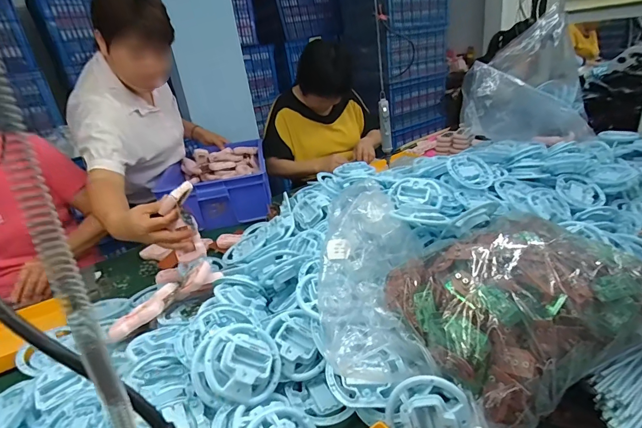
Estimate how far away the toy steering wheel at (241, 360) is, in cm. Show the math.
Edges: (190, 366), (281, 366)
Real size parallel to the image plane: about 12.5 cm
Size in pixels = 281 - 190 = 91 px
Focal length: about 370 px
Distance = focal length * real size / size in pixels = 370 * 12.5 / 91 = 50.8 cm
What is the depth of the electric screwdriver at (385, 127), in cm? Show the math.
Edges: (382, 91), (389, 164)
Real size parallel to the image plane: about 24.0 cm
Size in pixels = sqrt((389 - 382)^2 + (164 - 91)^2) = 73 px
Distance = focal length * real size / size in pixels = 370 * 24.0 / 73 = 121.6 cm
